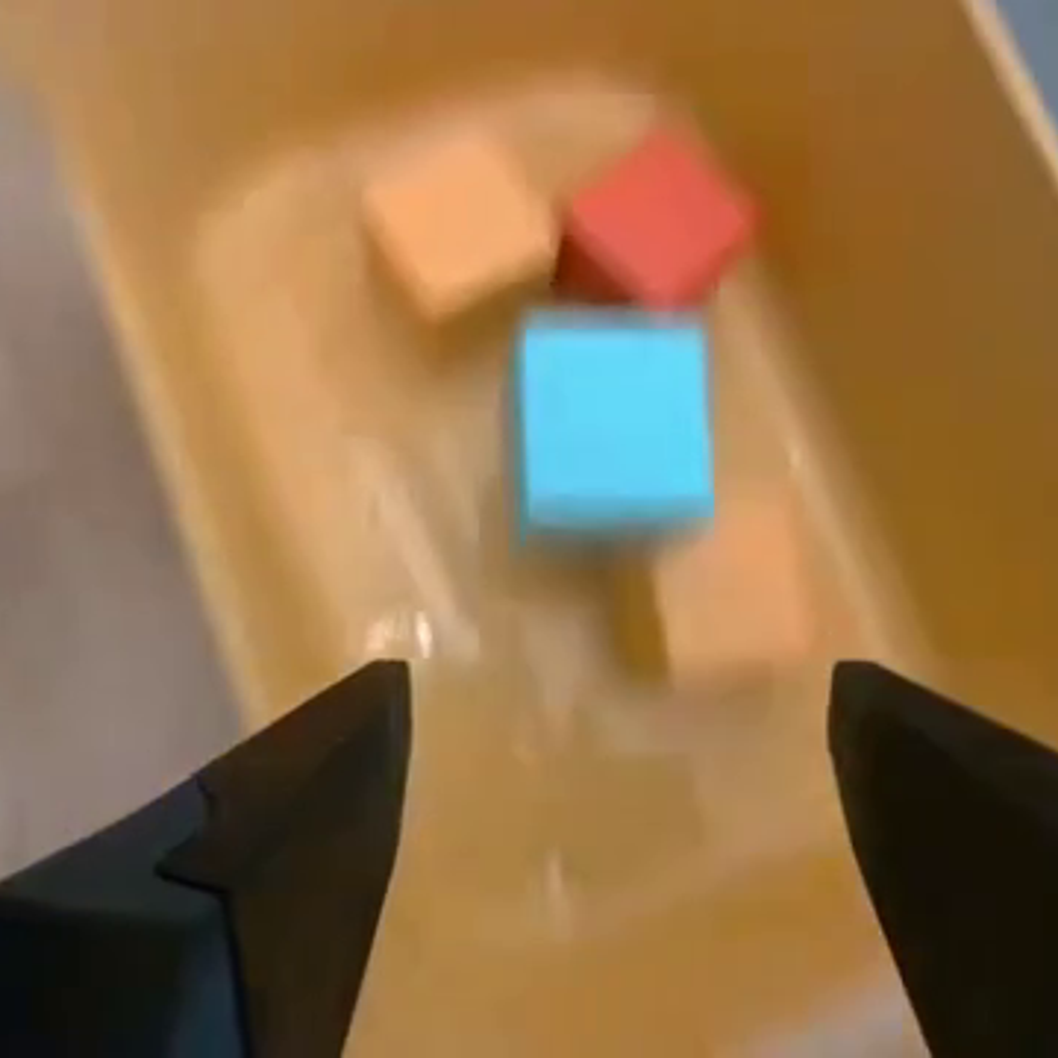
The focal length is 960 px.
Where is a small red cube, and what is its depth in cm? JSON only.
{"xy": [659, 218], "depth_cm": 18.3}
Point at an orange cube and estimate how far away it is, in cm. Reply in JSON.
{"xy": [462, 224], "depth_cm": 17.8}
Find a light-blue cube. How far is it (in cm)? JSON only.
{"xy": [615, 445], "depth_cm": 14.2}
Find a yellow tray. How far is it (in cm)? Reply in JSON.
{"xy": [627, 915], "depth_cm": 18.3}
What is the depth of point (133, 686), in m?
0.19
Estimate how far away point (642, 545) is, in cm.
17.2
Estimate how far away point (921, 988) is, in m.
0.09
